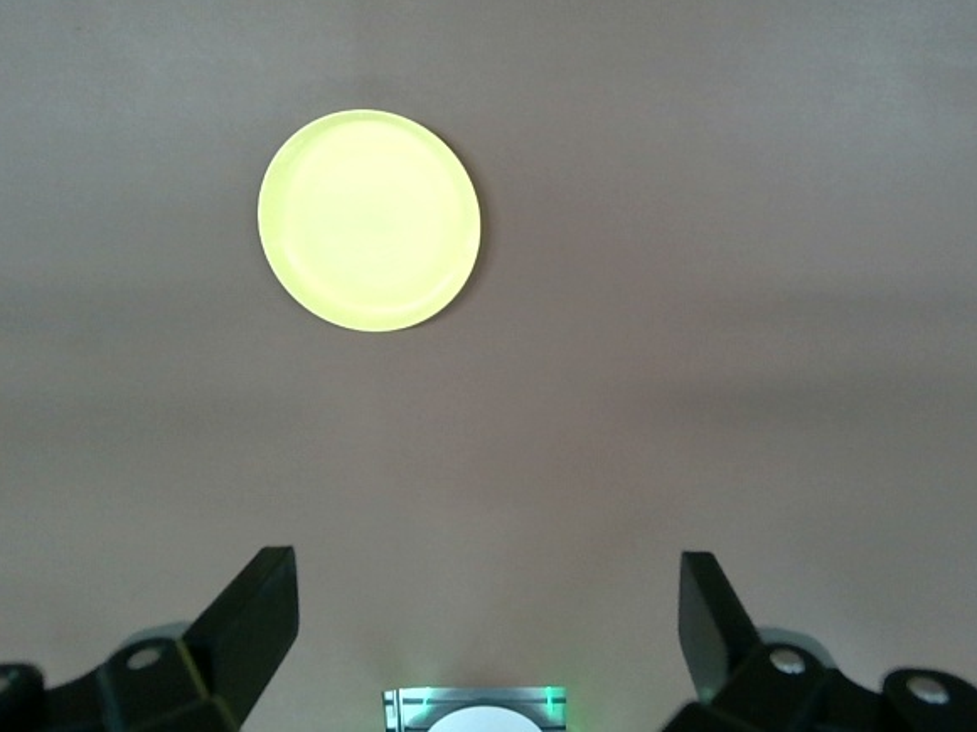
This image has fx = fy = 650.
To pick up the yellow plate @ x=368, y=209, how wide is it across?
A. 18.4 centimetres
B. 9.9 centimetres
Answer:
A. 18.4 centimetres
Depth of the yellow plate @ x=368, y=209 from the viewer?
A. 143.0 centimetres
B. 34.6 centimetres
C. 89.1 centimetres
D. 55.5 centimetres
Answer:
D. 55.5 centimetres
